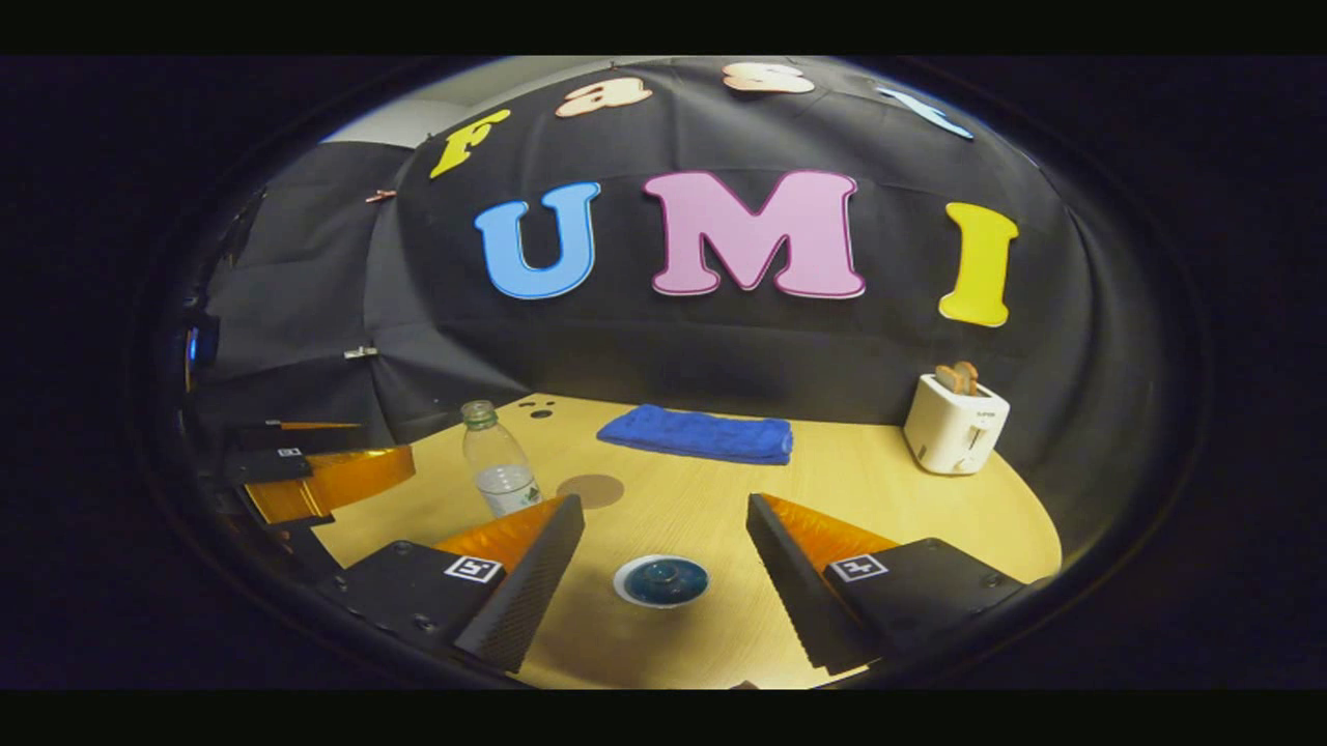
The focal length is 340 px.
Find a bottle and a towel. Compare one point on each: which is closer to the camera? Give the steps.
Bottle: pixel (500, 459), depth ≈ 28.0 cm
Towel: pixel (695, 432), depth ≈ 66.3 cm
Compare the depths: 28.0 < 66.3
Closer to the camera: bottle
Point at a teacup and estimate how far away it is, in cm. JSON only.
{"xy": [660, 581], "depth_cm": 32.1}
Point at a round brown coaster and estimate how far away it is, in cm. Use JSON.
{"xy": [590, 490], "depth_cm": 51.5}
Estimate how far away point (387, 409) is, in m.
0.85
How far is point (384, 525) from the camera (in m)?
0.39
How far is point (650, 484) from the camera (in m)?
0.53
